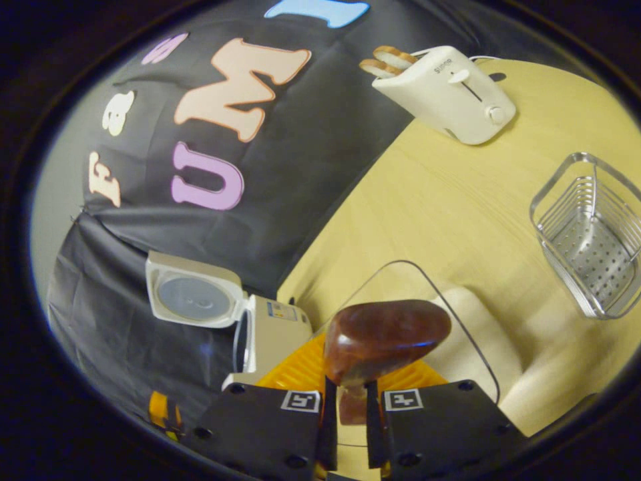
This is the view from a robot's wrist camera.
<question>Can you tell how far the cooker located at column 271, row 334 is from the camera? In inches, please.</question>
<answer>13.6</answer>
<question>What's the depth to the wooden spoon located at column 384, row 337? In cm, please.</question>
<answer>5.9</answer>
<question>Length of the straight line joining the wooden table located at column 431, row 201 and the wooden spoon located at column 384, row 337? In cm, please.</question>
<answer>33.6</answer>
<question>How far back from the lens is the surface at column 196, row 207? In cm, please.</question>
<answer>78.0</answer>
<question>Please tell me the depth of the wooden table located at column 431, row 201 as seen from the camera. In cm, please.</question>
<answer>32.7</answer>
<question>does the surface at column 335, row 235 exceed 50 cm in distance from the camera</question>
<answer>yes</answer>
